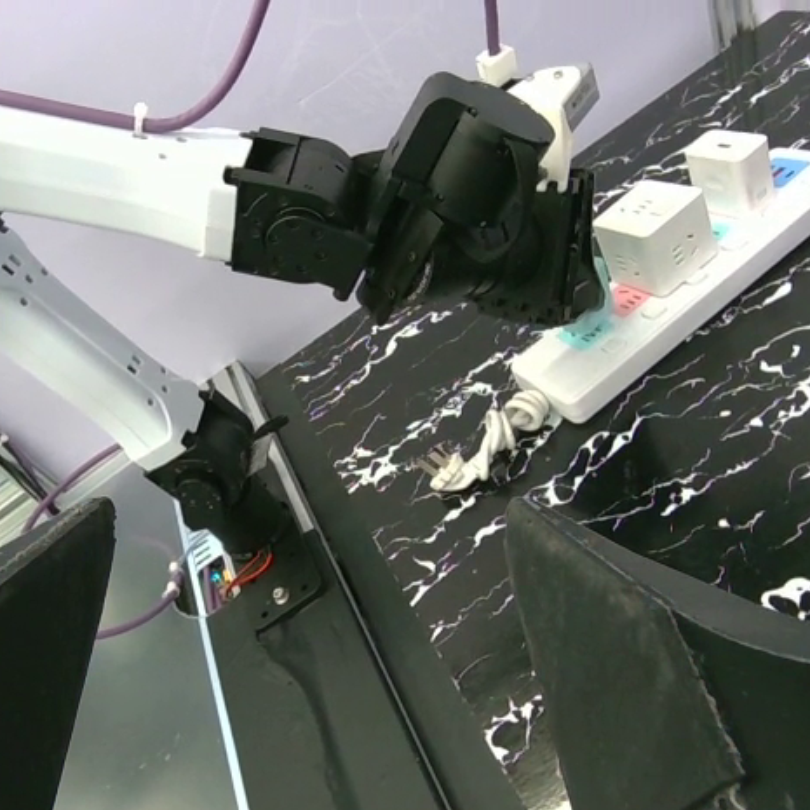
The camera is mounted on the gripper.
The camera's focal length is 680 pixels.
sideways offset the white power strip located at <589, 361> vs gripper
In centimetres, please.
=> Right: 21 cm.
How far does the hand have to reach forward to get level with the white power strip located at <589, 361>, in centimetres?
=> 29 cm.
